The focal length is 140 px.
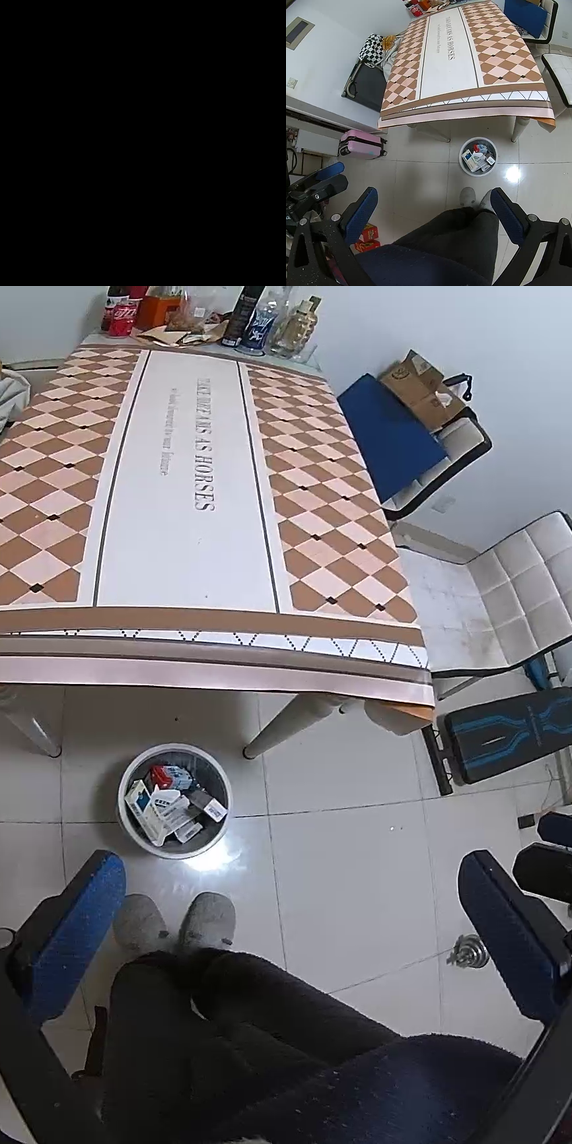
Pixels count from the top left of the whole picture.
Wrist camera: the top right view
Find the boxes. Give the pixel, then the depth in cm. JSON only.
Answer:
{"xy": [475, 159], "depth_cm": 86.7}

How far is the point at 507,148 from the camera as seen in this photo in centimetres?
93.3

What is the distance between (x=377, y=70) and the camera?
1191 millimetres

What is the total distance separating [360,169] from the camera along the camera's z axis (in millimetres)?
1698

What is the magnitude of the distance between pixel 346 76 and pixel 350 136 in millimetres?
628

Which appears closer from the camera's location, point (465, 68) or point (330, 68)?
point (465, 68)

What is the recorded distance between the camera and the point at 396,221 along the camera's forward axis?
1.245m

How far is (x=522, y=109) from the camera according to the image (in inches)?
13.16

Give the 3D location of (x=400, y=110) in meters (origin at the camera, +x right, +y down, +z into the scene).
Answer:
(-0.120, -0.136, 0.553)

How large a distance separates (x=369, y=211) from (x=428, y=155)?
1.152 m

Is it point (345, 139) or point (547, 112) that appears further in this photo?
point (345, 139)

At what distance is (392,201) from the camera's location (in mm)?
1322

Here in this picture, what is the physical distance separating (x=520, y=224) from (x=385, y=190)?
4.984 ft

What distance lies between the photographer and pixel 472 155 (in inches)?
34.16

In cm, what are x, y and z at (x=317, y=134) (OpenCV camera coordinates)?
(-193.4, -17.4, 177.6)

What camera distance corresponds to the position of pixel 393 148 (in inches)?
58.07

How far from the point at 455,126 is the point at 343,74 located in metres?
1.227

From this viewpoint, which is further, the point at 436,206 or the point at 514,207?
the point at 436,206
